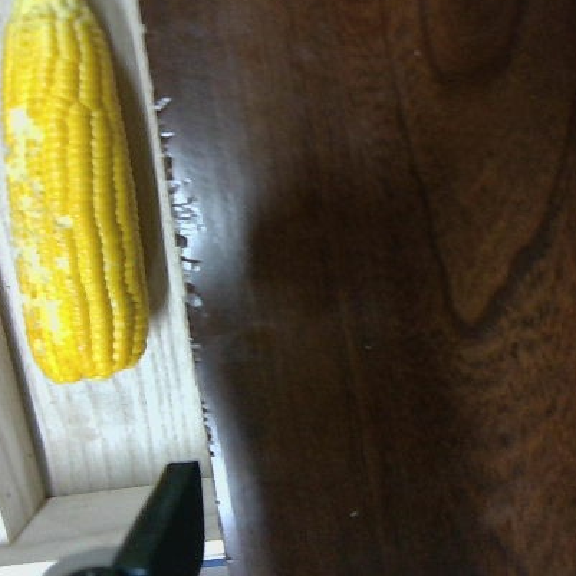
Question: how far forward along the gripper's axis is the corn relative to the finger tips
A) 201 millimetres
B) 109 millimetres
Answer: B

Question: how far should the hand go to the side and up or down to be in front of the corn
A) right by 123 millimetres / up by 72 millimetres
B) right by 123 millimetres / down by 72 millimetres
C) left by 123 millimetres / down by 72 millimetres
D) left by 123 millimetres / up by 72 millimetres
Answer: D

